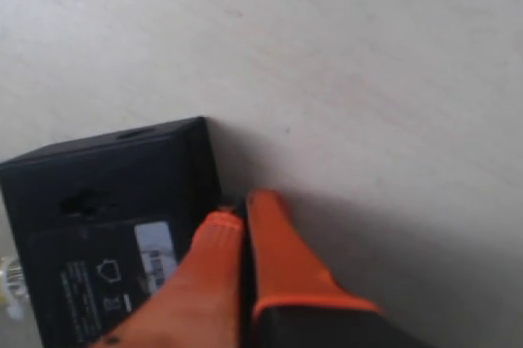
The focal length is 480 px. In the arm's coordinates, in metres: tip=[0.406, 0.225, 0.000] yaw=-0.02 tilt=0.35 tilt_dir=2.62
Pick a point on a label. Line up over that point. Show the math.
Label: pixel (156, 246)
Where the gripper would land: (260, 219)
Gap right in the image: about -0.015 m
Gap up in the image: about 0.006 m, ignoring height (the point only appears below the landing spot because of the viewpoint)
Image right, in the arm's axes = (cos(yaw), sin(yaw)) = (cos(-0.02), sin(-0.02)) = (1.000, -0.020)
Image up, in the arm's axes = (-sin(yaw), cos(yaw)) = (0.020, 1.000)
Move = gap right * image right + gap up * image up = -0.015 * (1.000, -0.020) + 0.006 * (0.020, 1.000) = (-0.015, 0.006) m
New position = tip + move = (0.406, 0.225) + (-0.015, 0.006) = (0.391, 0.231) m
Distance to move = sqrt((-0.015)^2 + 0.006^2) = 0.016 m
Lined up already (within 0.02 m)? 0.016 < 0.02, so yes
